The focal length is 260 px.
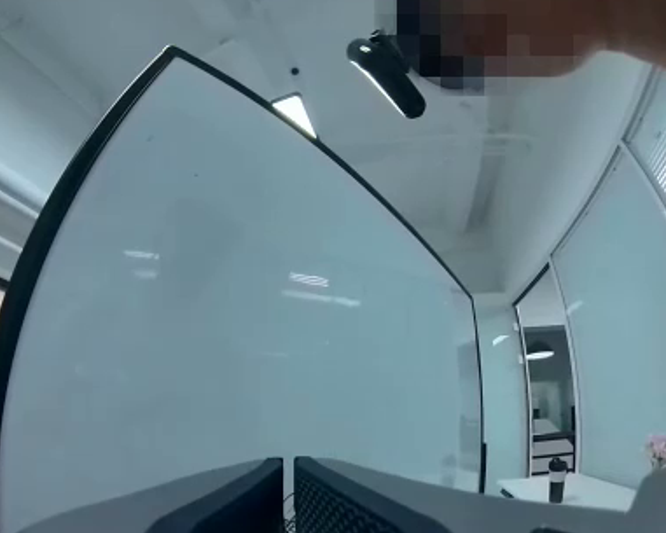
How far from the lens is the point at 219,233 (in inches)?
10.82

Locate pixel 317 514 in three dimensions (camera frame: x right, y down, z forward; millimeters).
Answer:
(-2, 90, 70)

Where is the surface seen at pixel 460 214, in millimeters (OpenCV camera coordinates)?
(1476, -644, 3076)

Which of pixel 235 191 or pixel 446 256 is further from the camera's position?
pixel 446 256

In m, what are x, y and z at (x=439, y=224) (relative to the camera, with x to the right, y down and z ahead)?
(1.278, -0.530, 3.225)

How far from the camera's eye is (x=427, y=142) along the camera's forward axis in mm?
2366

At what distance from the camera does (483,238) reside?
3.300 metres

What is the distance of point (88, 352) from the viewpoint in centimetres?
14.0

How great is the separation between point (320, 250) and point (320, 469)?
33.2 cm

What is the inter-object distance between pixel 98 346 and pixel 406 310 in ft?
1.727

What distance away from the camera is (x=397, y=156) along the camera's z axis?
249.9 centimetres

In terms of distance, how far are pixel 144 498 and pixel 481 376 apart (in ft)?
3.713

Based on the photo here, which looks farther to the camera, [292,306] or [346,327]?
[346,327]

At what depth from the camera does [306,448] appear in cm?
25.7

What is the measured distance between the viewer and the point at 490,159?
2516 millimetres

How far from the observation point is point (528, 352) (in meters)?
2.377

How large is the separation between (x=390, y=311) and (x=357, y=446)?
25.5 centimetres

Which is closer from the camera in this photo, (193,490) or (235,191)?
(193,490)

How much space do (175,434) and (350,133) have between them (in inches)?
98.86

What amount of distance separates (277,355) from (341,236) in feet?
0.795

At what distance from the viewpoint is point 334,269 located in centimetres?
40.5

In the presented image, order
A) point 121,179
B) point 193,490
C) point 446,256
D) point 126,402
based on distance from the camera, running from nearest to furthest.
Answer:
point 193,490, point 126,402, point 121,179, point 446,256

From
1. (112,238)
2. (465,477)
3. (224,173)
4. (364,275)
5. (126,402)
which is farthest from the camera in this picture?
(465,477)
